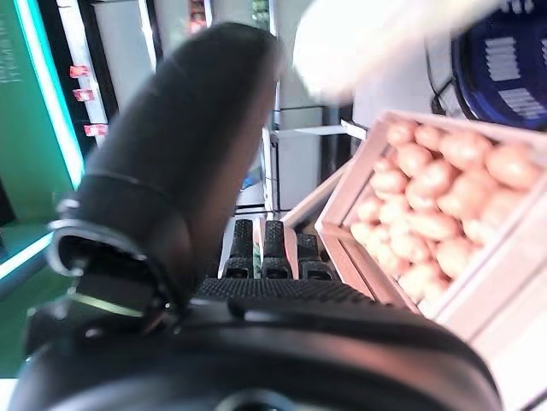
Operator: If you measured straight from pixel x=445, y=316 to pixel x=502, y=382 with a ruler, what would you get, in cm? Number only.
Robot: 12.7
Operator: Estimate depth: pixel x=502, y=382. (Unit: cm) Number only.
Robot: 34.5
Operator: i need the depth for pixel x=445, y=316
(Unit: cm) Number only.
Robot: 34.9
